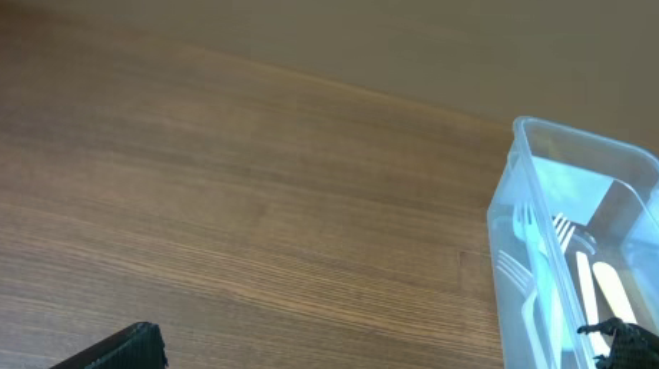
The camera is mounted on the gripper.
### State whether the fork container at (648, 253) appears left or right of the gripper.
Right.

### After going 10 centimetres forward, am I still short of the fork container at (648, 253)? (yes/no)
Yes.

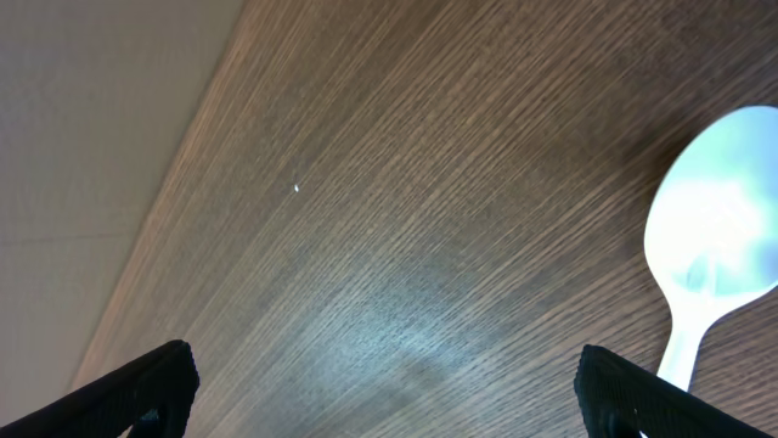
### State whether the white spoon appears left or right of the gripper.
Right.

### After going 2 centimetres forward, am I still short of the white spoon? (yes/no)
Yes.

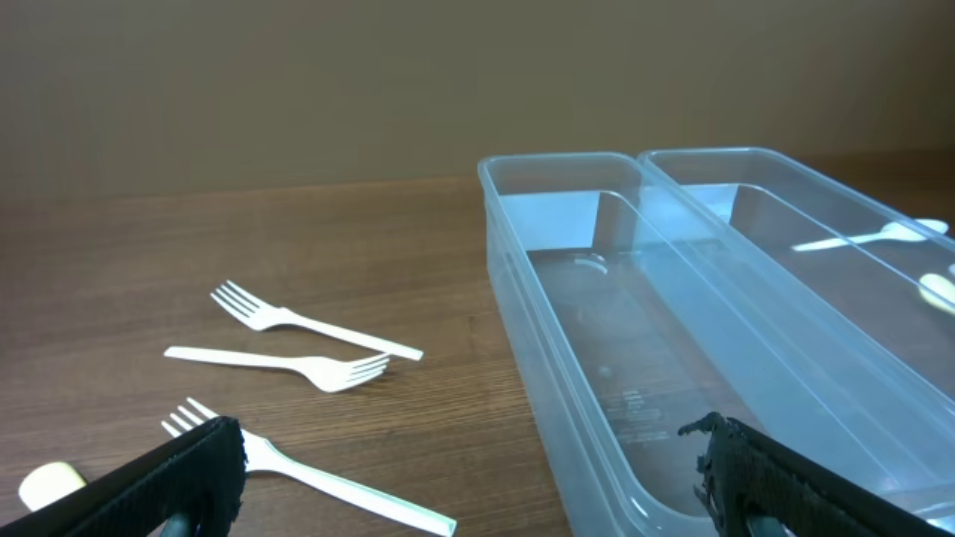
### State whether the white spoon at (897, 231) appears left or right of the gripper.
Right.

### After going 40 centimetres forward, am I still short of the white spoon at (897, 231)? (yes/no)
No.

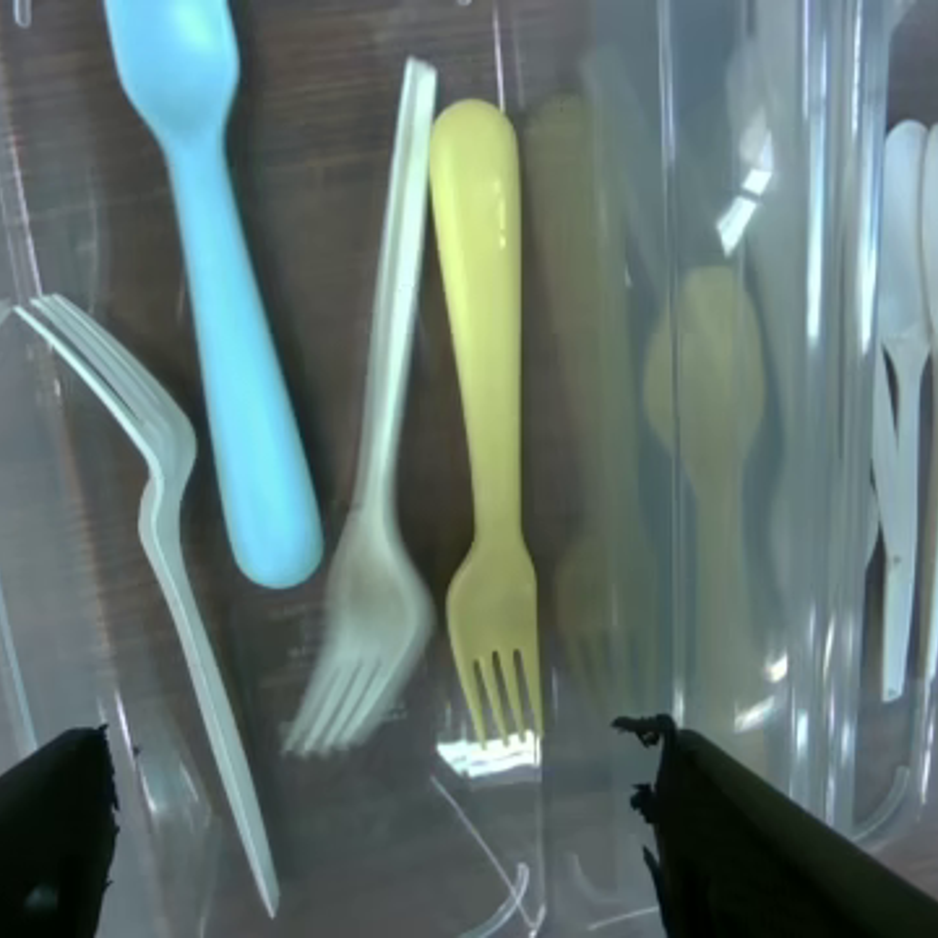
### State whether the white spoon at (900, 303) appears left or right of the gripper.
Right.

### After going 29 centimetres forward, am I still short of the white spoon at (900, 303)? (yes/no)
No.

